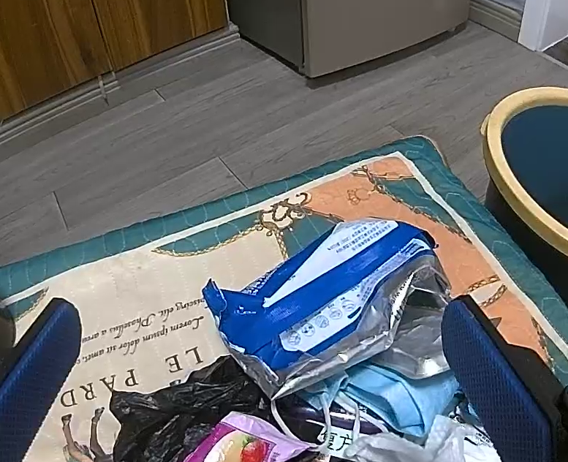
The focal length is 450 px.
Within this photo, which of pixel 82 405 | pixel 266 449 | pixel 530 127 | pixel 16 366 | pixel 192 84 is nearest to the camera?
pixel 16 366

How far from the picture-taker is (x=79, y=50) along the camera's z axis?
79.0cm

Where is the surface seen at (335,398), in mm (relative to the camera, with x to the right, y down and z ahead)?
(29, 94, 237)

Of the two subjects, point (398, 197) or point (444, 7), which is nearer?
point (398, 197)

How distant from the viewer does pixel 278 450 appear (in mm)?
190

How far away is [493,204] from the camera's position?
0.40m

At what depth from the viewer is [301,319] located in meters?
0.25

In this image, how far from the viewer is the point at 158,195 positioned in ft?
2.42

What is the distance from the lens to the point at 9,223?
0.71m

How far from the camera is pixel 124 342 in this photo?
1.027ft

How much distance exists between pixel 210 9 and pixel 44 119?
44.1 cm

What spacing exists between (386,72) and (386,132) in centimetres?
21.9

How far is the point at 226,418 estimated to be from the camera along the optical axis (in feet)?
0.69

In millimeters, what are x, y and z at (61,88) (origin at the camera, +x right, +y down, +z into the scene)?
(-465, -291, 824)

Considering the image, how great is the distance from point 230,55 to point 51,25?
437 millimetres

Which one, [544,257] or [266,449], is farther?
[544,257]

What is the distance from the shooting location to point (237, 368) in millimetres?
257

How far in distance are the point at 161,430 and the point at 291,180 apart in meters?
0.25

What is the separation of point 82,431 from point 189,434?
10.2cm

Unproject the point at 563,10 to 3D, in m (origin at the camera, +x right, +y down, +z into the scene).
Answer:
(0.818, -0.601, 0.991)

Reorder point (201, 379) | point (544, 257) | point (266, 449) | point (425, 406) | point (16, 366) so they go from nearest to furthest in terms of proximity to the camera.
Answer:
point (16, 366) → point (266, 449) → point (425, 406) → point (201, 379) → point (544, 257)

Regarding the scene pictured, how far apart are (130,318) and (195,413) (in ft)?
0.40

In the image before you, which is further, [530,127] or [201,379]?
[530,127]
